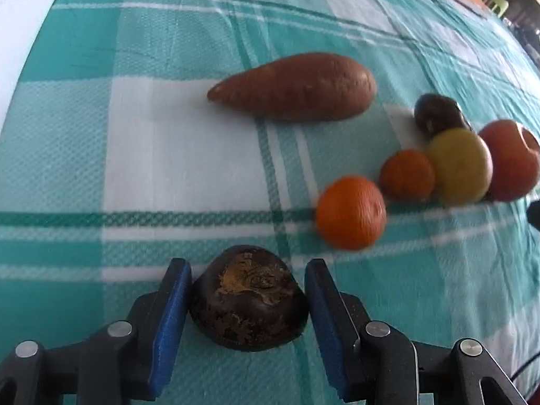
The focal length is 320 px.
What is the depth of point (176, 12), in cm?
19.6
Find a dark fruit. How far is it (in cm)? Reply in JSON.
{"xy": [248, 304], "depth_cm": 9.6}
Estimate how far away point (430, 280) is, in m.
0.158
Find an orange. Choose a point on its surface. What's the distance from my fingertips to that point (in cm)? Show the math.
Where the fingertips would meet: at (244, 269), depth ≈ 13.1 cm
Orange: at (350, 211), depth ≈ 13.6 cm
Forward = object depth − fingertip depth = 13.6 − 13.1 = 0.5 cm
Right of the fingertips ≈ 4.6 cm
Down from the fingertips ≈ -2.3 cm
Total distance = √(forward² + right² + down²) = √(0.5² + 4.6² + (-2.3)²) = 5.2 cm
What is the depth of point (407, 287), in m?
0.152
